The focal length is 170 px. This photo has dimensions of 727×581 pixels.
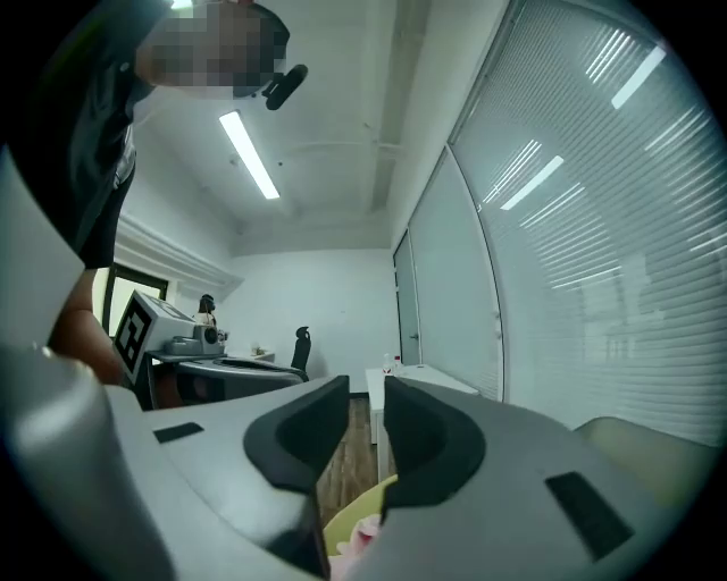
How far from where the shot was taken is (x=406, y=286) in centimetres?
228.9

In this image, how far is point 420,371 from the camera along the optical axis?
134.6cm

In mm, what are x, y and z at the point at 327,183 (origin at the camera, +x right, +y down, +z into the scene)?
(-621, -1828, 2580)

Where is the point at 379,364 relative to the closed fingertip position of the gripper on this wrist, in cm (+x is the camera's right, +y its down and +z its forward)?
(25.1, 111.4, 251.6)

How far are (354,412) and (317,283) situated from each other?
2.101 metres

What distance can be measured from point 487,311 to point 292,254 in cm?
306.7

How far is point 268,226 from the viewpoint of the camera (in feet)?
10.251

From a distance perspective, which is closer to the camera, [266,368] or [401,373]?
[266,368]

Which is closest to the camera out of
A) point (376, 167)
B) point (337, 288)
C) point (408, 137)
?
point (408, 137)

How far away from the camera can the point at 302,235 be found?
307.3 centimetres

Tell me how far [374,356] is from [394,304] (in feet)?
2.977

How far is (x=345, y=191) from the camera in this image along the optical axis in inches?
110.60

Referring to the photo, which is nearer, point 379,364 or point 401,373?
point 401,373

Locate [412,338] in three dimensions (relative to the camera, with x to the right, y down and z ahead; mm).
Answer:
(590, 575, 2029)

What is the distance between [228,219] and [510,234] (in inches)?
163.19

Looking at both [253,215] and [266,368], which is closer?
[266,368]

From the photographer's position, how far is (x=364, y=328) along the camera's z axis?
273.3 cm

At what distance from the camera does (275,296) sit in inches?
112.05

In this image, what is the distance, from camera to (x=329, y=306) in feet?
9.217

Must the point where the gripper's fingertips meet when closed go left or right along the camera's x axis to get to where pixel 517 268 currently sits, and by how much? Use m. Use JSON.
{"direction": "right", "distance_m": 0.672}

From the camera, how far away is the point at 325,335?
271.6 centimetres

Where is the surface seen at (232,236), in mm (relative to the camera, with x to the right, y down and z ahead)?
(-2700, -1131, 2920)

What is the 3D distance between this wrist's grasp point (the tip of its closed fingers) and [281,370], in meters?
0.072

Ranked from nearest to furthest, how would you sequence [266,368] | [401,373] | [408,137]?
[266,368] < [401,373] < [408,137]

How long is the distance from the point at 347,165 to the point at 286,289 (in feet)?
7.461

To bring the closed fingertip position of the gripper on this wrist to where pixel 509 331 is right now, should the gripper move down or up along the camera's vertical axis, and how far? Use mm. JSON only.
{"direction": "down", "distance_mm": 133}

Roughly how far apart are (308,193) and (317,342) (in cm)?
258.7
